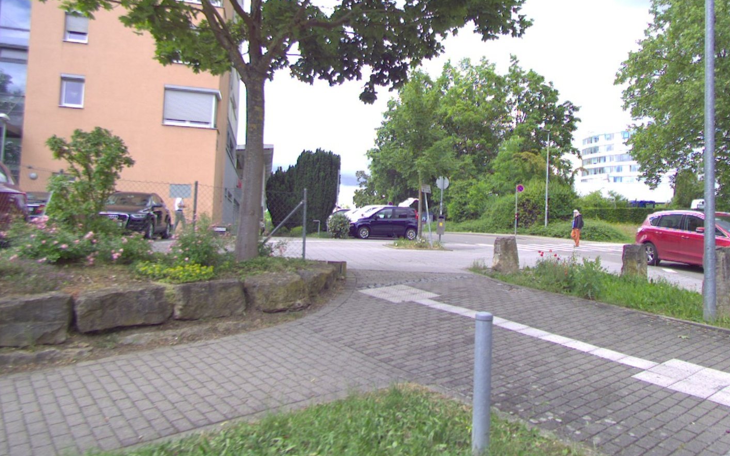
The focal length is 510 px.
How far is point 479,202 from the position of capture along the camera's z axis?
3886 cm

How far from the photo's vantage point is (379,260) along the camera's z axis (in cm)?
1139

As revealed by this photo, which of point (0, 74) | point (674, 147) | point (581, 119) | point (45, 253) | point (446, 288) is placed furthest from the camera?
point (581, 119)

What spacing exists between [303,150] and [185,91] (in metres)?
5.86

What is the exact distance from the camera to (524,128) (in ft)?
132

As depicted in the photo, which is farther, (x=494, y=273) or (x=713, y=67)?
(x=494, y=273)

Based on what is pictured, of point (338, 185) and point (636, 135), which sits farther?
point (636, 135)

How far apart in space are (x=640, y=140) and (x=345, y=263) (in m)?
32.9

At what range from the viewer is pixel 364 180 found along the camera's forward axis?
234 ft

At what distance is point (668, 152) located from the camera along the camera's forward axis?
33.1m

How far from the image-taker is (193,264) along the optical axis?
636cm

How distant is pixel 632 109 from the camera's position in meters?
41.9

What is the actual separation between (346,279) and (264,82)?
316 cm

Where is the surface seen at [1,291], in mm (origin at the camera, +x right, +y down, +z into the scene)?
(-3427, 572, 5150)

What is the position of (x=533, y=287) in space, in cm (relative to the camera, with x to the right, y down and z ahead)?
(272, 91, 815)

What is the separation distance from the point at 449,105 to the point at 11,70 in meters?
34.6

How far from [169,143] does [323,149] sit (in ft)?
22.5

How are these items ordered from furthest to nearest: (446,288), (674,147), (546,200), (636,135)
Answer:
(636,135) → (674,147) → (546,200) → (446,288)

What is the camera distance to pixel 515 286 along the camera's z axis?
8.21 metres

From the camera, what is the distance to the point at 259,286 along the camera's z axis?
6.26m

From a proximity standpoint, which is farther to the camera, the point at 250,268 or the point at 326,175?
the point at 326,175

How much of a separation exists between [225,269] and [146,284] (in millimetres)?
1188

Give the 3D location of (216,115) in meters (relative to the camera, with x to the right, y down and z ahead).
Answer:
(-7.00, -5.17, 24.85)
